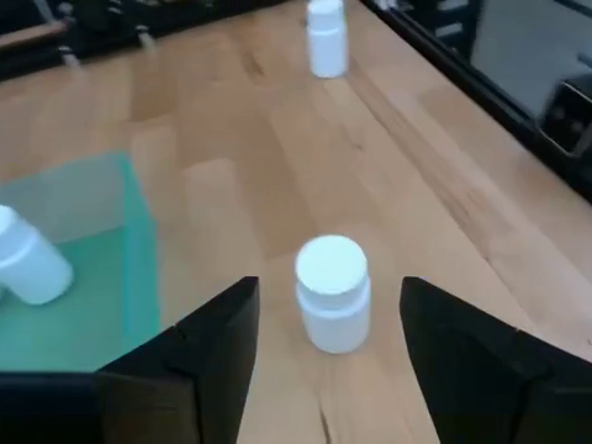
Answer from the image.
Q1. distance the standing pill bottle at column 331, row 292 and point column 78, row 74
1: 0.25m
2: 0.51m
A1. 2

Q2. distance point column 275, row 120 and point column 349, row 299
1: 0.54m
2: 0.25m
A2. 2

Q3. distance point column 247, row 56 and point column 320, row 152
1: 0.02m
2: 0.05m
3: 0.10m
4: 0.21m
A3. 4

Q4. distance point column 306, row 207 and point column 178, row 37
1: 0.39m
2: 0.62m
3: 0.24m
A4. 1

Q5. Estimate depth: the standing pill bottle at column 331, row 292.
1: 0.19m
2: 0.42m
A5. 1

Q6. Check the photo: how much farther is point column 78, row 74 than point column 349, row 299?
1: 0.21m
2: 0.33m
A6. 2

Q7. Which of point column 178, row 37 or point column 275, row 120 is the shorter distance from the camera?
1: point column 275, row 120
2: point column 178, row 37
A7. 1

